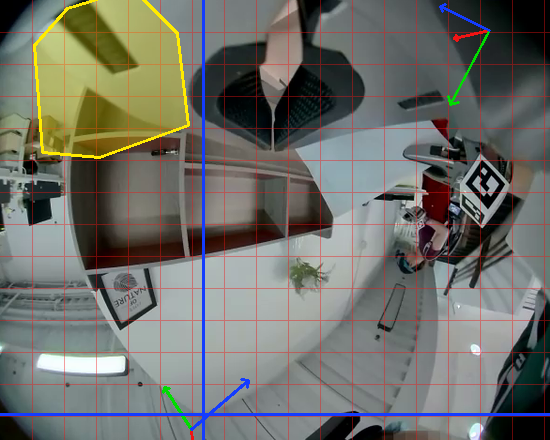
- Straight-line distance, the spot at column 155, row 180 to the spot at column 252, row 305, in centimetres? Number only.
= 69.8
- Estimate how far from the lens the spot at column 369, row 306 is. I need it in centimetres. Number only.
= 173.4
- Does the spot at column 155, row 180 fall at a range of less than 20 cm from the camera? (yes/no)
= No
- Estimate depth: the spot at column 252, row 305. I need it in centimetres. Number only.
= 67.1
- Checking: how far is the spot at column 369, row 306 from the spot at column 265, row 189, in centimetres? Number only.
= 236.8
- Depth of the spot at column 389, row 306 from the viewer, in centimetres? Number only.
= 161.8
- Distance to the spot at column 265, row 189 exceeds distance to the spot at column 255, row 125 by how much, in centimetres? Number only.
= 51.4
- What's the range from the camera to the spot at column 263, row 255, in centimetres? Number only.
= 66.0
